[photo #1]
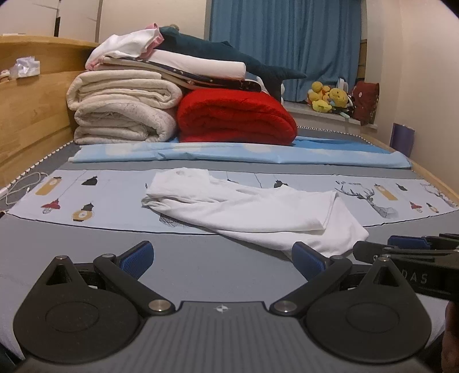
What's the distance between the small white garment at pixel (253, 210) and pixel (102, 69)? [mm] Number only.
994

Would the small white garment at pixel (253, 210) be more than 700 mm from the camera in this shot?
no

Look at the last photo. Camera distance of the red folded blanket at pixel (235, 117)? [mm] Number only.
920

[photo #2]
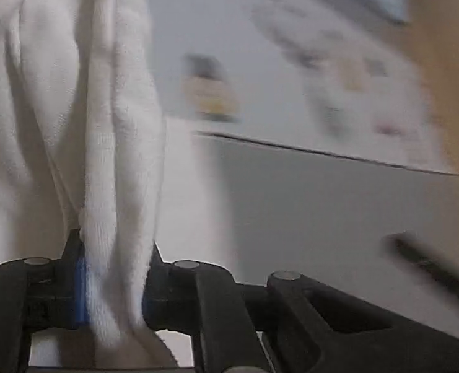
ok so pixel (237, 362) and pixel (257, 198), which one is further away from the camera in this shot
pixel (257, 198)

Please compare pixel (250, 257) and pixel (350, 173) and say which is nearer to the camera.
pixel (250, 257)

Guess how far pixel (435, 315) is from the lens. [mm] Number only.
730

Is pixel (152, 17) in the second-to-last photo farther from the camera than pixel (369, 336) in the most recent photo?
yes

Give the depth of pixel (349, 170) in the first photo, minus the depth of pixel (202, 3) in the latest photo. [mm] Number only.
307

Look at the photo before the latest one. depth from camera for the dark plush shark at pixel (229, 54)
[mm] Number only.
980

